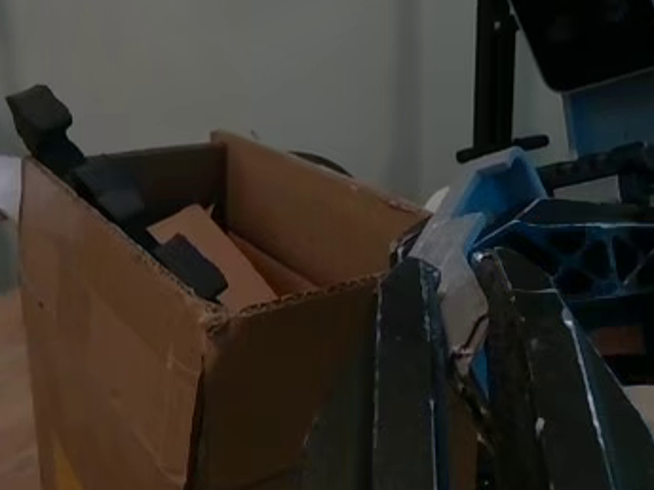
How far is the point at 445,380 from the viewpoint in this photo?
0.291 feet

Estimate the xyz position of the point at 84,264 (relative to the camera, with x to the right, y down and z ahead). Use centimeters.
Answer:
(-8.3, 0.6, 27.6)

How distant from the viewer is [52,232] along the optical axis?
314 millimetres

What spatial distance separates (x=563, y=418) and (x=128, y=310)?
189 mm

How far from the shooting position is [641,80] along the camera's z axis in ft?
0.671

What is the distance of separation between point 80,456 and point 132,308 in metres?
0.129

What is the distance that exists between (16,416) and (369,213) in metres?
0.358

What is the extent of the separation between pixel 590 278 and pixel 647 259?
0.052ft

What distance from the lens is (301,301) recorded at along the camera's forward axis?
0.681ft

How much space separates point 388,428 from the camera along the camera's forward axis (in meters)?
0.073

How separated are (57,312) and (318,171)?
12.1cm

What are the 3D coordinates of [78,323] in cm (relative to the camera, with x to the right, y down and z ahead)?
(-9.1, 2.8, 29.7)

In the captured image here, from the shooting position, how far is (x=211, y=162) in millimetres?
376

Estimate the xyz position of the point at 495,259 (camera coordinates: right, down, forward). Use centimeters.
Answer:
(2.2, 0.2, 10.2)

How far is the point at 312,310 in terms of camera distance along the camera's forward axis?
0.211m

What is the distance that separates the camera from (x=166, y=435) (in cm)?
23.1

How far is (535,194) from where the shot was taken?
0.182 m
